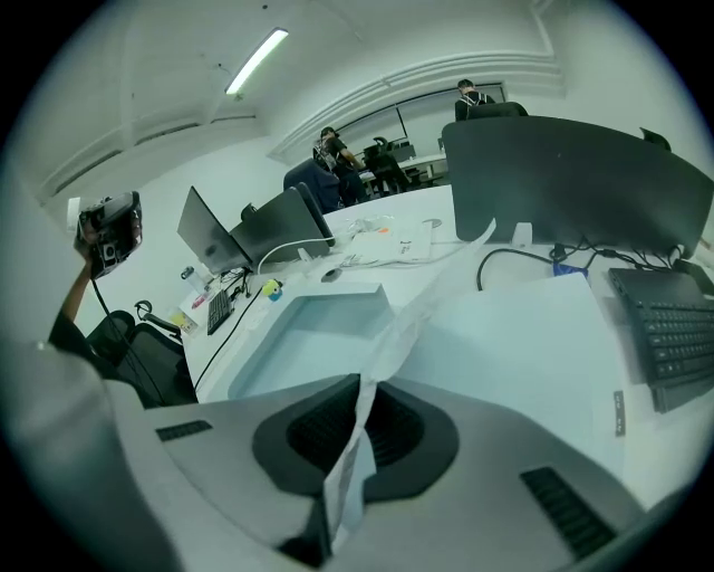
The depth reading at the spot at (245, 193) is 2535 millimetres.
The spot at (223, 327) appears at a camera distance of 523 millimetres.
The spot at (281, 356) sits 309 millimetres from the camera.
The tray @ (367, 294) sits 275 millimetres from the camera.
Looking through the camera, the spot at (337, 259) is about 547 millimetres away.
